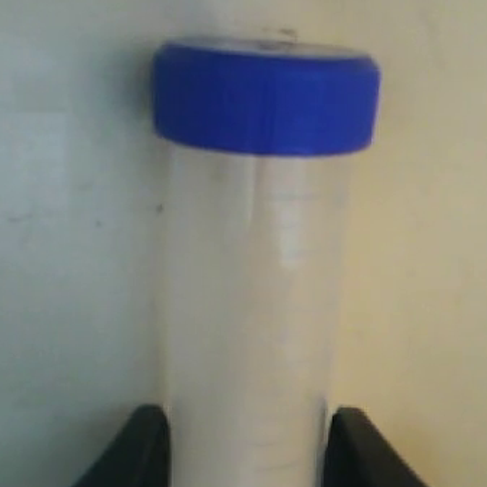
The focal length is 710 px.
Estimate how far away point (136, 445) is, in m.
0.100
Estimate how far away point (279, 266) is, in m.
0.104
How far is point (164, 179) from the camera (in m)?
0.104
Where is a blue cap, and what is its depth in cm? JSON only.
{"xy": [240, 97], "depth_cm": 8.4}
